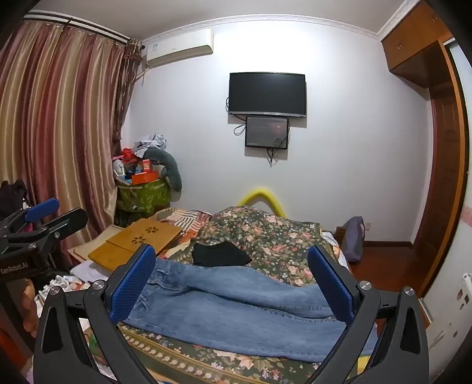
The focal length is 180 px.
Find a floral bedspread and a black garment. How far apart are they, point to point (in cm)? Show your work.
Floral bedspread: pixel (276, 243), depth: about 85.6 cm
Black garment: pixel (225, 253), depth: about 78.1 cm
Difference in the image plane: about 24.9 cm
Depth difference = 85.6 - 78.1 = 7.5 cm
Distance = sqrt(difference in the image plane^2 + depth difference^2) = sqrt(24.9^2 + 7.5^2) = 26.0 cm
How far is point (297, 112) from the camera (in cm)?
143.0
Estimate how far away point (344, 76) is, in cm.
124.7
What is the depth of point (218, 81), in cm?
159.2
